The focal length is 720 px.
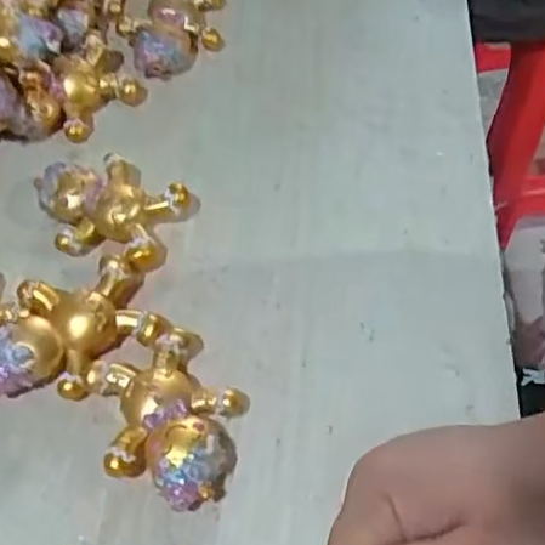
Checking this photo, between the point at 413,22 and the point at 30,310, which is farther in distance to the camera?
the point at 413,22

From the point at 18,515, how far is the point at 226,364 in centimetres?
15.4

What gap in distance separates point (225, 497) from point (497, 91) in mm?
1439

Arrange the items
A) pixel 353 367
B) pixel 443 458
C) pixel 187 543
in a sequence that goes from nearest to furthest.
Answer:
1. pixel 443 458
2. pixel 187 543
3. pixel 353 367

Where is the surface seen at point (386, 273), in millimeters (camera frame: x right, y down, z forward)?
(83, 1, 518)

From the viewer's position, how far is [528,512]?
0.239m

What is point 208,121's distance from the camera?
0.583 meters

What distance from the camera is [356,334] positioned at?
0.487 meters

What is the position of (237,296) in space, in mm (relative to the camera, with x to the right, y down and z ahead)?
(-24, 17, 514)

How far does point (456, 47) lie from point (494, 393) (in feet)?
1.056

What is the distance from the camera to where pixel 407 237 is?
1.755ft

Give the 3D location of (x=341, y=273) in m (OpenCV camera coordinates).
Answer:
(0.050, 0.001, 0.520)

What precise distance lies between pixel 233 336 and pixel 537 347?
1.795ft

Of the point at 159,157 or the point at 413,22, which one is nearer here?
the point at 159,157

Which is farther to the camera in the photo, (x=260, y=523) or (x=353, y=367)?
(x=353, y=367)

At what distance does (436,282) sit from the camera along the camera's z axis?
508mm

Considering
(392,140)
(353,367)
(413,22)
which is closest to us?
(353,367)

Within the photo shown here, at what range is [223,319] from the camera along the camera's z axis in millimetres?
506

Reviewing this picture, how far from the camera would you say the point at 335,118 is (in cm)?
59.8

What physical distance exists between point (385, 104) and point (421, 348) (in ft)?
0.762

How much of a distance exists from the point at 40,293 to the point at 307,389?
192 mm

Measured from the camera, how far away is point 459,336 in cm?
47.9

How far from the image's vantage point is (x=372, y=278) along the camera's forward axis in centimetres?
51.5
